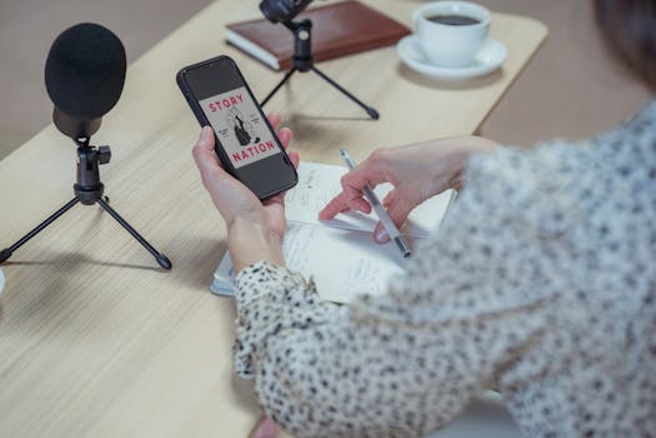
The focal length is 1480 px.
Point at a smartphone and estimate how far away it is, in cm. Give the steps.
Location: (238, 125)
Endpoints: (196, 64), (280, 192)
Size in the image = sqrt((280 - 196)^2 + (192 - 64)^2) = 153 px
Real size: about 15.4 cm
Depth = focal length * real size / size in the image = 1480 * 15.4 / 153 = 149.0 cm
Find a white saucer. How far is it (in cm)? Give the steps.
Location: (442, 73)
Endpoints: (399, 55), (502, 63)
Size in the image = sqrt((502 - 399)^2 + (63 - 55)^2) = 103 px
Real size: about 13.0 cm
Depth = focal length * real size / size in the image = 1480 * 13.0 / 103 = 186.8 cm
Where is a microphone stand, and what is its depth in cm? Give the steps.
Location: (309, 64)
Endpoints: (283, 23), (374, 119)
Size in the image = sqrt((374 - 283)^2 + (119 - 23)^2) = 132 px
Real size: about 15.8 cm
Depth = focal length * real size / size in the image = 1480 * 15.8 / 132 = 177.2 cm
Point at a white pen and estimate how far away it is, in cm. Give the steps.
Location: (380, 210)
Endpoints: (341, 149), (409, 255)
Size in the image = sqrt((409 - 341)^2 + (255 - 149)^2) = 126 px
Real size: about 12.6 cm
Depth = focal length * real size / size in the image = 1480 * 12.6 / 126 = 148.0 cm
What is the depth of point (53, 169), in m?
1.582
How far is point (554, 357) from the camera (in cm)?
113.8
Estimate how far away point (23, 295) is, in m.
1.402
